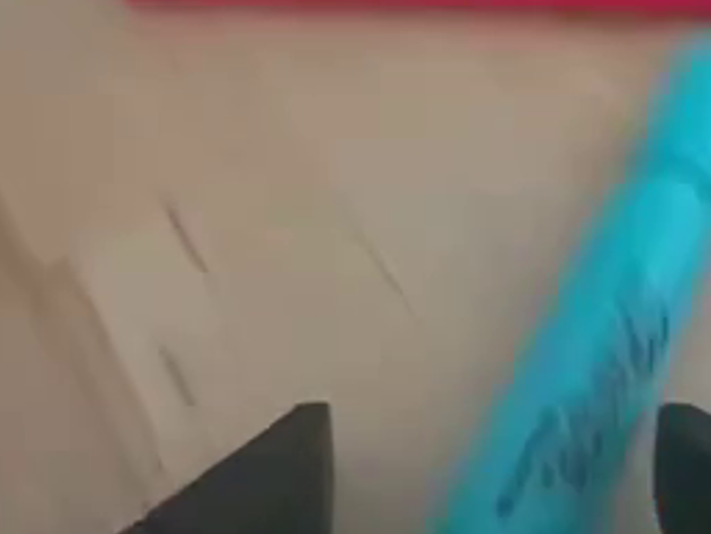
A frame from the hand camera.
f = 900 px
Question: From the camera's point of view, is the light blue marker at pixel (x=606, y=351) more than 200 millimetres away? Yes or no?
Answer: no

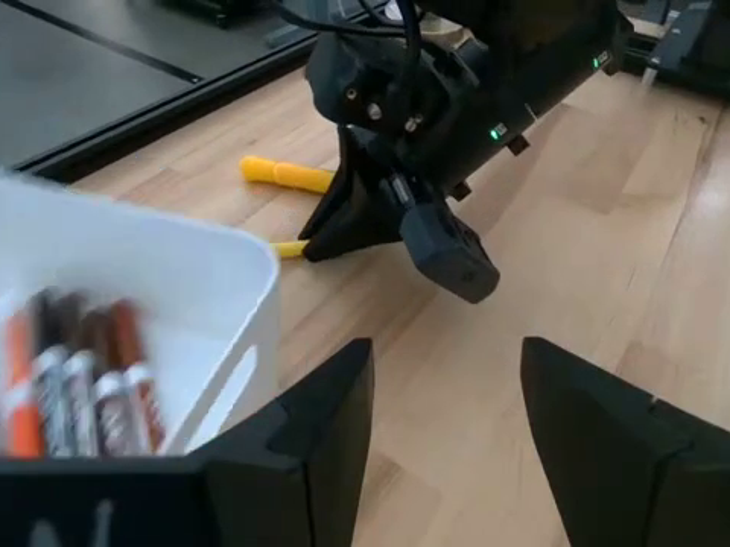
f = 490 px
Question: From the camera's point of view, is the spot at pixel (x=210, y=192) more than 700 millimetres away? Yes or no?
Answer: no

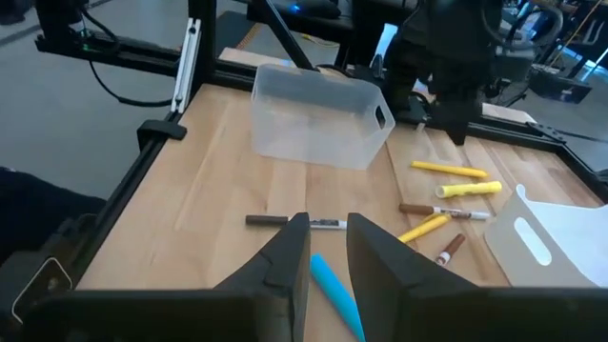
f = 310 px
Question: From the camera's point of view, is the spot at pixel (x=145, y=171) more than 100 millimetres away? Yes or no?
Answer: yes

